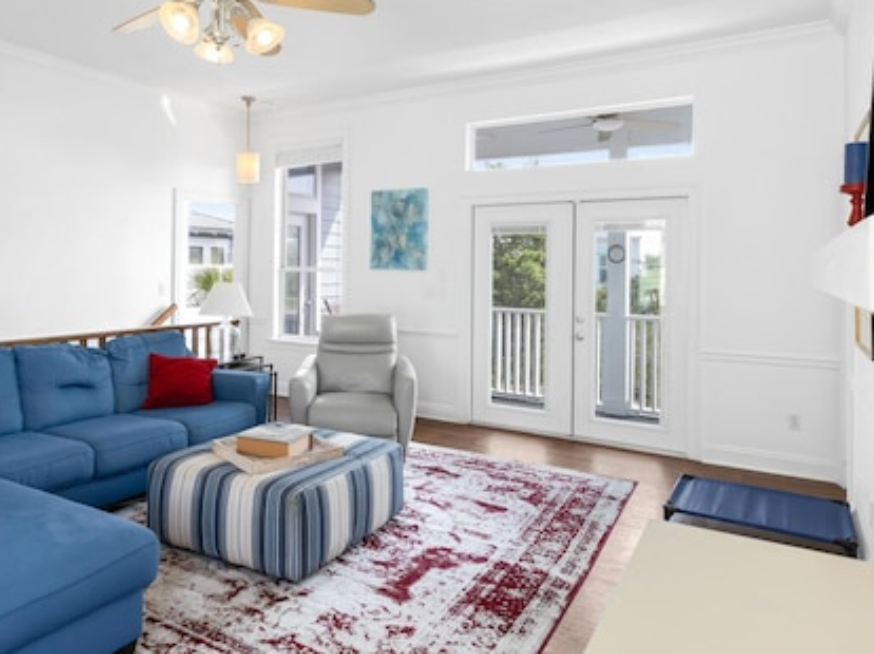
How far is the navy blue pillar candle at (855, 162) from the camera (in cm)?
254.5
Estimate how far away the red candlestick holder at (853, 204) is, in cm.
249.6
